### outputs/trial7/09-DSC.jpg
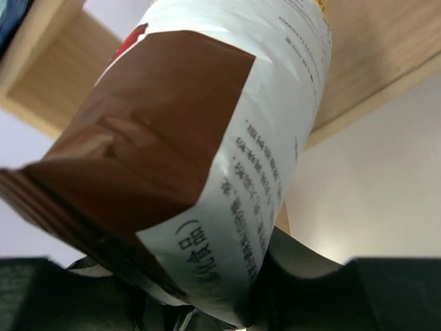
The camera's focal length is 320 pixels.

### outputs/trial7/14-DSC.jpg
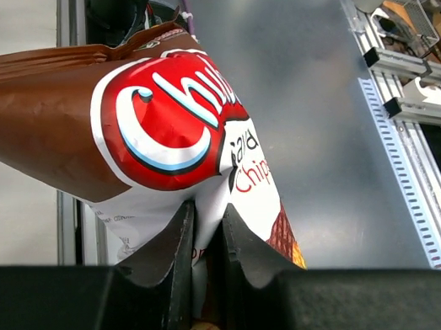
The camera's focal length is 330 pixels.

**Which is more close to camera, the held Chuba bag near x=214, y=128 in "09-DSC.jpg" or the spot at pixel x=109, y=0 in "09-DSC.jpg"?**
The held Chuba bag near x=214, y=128 in "09-DSC.jpg"

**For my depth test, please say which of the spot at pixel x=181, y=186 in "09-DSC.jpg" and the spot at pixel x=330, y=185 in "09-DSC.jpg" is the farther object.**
The spot at pixel x=330, y=185 in "09-DSC.jpg"

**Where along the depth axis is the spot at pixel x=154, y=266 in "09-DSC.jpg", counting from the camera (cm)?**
6.3 cm

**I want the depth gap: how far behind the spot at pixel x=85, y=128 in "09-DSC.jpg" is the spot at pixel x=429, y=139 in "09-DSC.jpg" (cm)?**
36.1 cm

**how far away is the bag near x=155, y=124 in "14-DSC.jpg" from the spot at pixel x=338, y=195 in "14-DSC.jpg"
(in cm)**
38.9 cm

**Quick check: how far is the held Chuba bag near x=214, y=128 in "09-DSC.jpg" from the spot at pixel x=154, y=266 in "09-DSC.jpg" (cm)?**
3.1 cm

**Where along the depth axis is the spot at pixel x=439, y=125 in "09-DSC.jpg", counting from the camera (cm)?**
42.8 cm

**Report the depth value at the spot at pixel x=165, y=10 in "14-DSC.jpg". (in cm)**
44.8 cm

